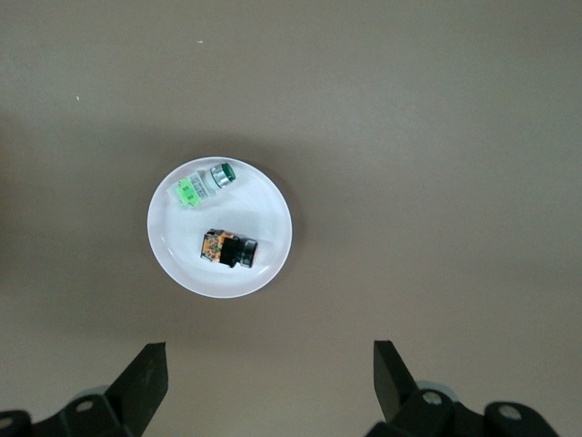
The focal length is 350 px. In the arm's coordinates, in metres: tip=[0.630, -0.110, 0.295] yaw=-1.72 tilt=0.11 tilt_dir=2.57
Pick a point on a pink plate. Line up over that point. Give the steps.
Pink plate: at (182, 246)
Spot straight below the gripper: (292, 215)
Offset right in the picture: about -0.147 m
Offset up in the picture: about -0.039 m
Picture right, in the arm's axes = (cos(yaw), sin(yaw)) = (cos(-1.72), sin(-1.72)) = (-0.149, -0.989)
Picture up, in the arm's axes = (-sin(yaw), cos(yaw)) = (0.989, -0.149)
Move = offset right * picture right + offset up * picture up = -0.147 * (-0.149, -0.989) + (-0.039) * (0.989, -0.149) = (-0.017, 0.151) m
Goal = tip + move = (0.630, -0.110) + (-0.017, 0.151) = (0.613, 0.041) m
Distance to move = sqrt((-0.017)^2 + 0.151^2) = 0.152 m
Lined up to begin with (within 0.02 m)? 0.152 >= 0.02, so no
